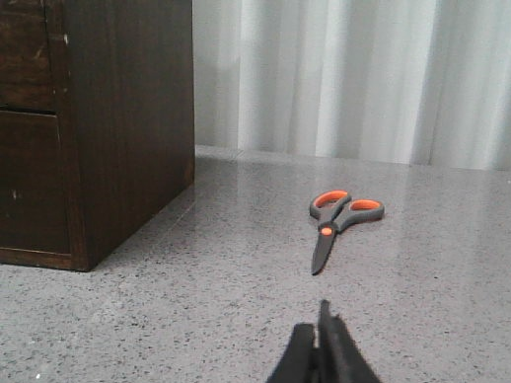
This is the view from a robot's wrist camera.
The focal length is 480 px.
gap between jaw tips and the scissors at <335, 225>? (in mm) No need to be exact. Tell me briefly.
About 356 millimeters from the scissors at <335, 225>.

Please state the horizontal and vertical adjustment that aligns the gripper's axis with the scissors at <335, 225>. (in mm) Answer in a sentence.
Move 17 millimeters right and 94 millimeters down.

